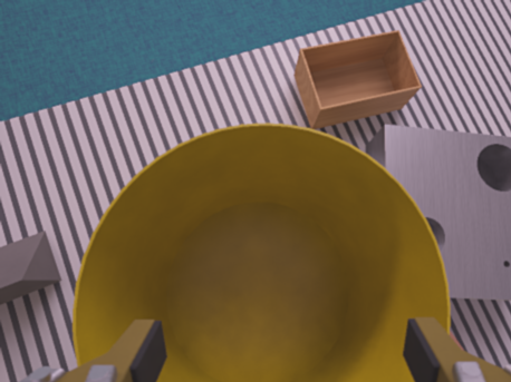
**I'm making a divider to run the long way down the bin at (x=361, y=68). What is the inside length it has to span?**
88 mm.

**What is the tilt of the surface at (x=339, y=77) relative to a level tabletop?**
0°.

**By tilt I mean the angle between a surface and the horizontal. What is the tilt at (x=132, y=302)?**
87°.

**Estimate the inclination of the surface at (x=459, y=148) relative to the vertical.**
90°.

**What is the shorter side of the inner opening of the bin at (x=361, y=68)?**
53 mm.

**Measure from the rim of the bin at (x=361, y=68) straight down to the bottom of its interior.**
36 mm.

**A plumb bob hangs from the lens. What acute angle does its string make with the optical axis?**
15°.

